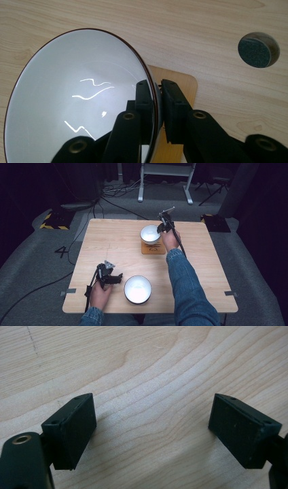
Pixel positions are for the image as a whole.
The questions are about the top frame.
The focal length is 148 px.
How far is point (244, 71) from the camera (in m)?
0.19
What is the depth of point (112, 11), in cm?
23.1
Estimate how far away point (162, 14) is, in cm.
22.2
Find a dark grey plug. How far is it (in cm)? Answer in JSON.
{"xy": [258, 50], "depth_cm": 20.1}
